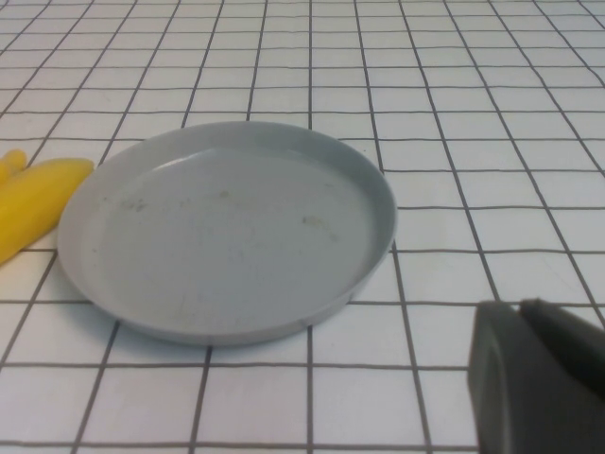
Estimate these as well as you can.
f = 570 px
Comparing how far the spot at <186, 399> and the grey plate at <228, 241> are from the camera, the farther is the grey plate at <228, 241>.
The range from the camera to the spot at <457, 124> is 467 mm.
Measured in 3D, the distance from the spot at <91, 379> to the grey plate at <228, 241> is 112 mm.
